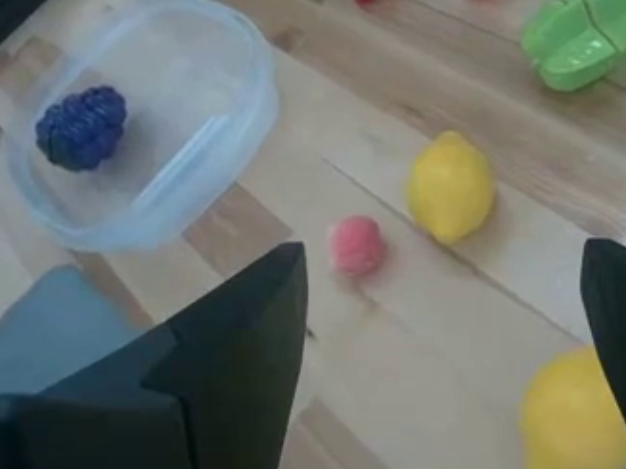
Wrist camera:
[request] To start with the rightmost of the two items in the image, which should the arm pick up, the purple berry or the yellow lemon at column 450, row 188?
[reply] The yellow lemon.
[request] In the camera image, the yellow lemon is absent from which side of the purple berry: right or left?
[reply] Left.
